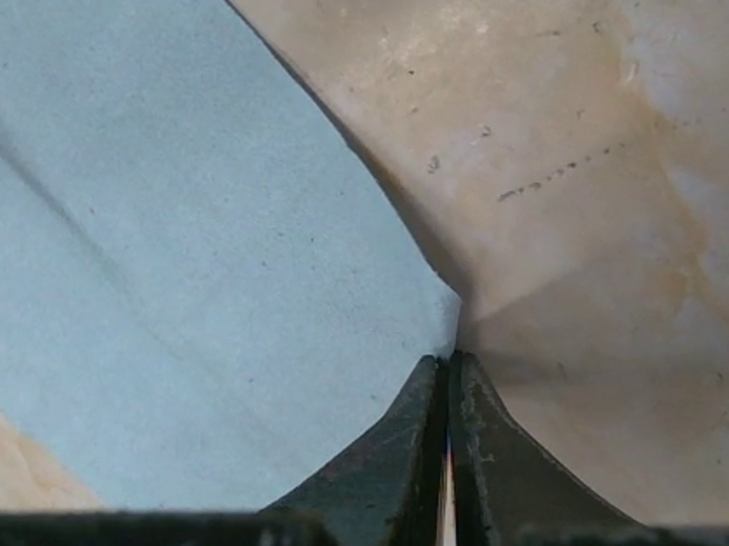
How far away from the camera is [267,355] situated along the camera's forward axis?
0.555 ft

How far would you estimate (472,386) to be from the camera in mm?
121

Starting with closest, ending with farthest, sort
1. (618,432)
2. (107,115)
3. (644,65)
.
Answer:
(644,65)
(618,432)
(107,115)

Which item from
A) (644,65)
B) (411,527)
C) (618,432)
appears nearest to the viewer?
(411,527)

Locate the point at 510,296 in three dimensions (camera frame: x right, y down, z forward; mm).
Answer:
(28, 4, 139)

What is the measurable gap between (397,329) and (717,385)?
0.062m

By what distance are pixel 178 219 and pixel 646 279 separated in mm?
96

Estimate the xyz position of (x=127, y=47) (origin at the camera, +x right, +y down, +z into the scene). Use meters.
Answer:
(-0.045, -0.044, 0.152)

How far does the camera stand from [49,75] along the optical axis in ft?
0.536

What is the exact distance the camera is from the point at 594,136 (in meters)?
0.120

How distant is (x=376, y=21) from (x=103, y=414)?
127 mm

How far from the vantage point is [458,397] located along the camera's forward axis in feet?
0.385

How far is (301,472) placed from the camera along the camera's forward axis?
0.592 feet

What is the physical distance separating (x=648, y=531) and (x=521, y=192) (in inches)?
4.04

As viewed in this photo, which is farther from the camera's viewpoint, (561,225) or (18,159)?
(18,159)

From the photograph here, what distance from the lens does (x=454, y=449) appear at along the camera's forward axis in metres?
0.095

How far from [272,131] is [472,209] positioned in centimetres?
4.1

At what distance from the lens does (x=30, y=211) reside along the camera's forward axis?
0.603 feet

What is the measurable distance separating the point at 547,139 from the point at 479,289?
3.2cm

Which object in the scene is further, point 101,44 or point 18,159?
point 18,159

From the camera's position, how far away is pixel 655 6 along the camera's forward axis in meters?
0.108

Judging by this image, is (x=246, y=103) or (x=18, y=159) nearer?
(x=246, y=103)

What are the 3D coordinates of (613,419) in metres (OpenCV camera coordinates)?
(0.048, 0.028, 0.140)
